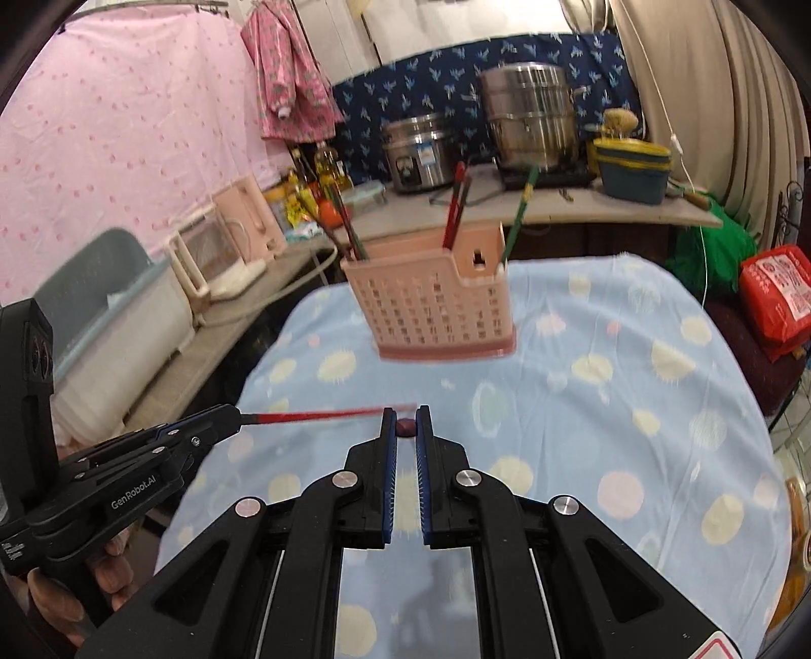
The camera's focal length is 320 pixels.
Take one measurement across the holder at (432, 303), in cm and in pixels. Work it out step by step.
Physical size ~ 16.1 cm
Edges: (420, 231), (436, 359)
Apparent size = sqrt((436 - 420)**2 + (359 - 231)**2) = 129 px
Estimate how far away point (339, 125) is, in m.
1.080
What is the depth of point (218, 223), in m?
0.611
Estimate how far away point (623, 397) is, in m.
0.261
